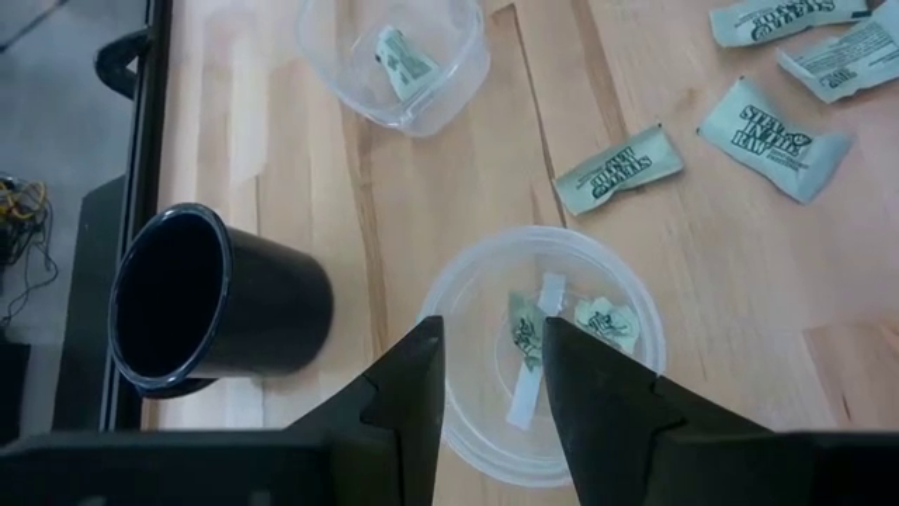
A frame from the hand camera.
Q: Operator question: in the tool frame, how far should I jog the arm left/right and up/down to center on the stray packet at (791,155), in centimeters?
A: Right 14.2 cm, then up 2.9 cm
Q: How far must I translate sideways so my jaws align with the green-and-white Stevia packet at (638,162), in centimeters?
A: Right 8.5 cm
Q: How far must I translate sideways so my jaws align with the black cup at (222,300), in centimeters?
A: Left 12.4 cm
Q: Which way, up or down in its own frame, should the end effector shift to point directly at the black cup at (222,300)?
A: Down
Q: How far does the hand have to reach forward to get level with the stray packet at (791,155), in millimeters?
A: 111 mm
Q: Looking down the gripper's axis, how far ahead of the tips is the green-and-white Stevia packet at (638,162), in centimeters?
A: 14.2 cm
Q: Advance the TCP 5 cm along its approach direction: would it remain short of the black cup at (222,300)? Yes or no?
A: Yes
